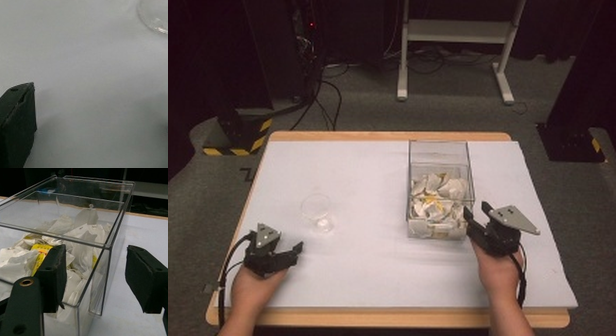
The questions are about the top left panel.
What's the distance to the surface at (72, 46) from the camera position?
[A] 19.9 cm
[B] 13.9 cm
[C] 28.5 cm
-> B
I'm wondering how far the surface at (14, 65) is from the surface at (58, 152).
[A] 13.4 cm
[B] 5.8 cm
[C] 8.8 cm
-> B
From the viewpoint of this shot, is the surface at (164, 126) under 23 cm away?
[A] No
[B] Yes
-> B
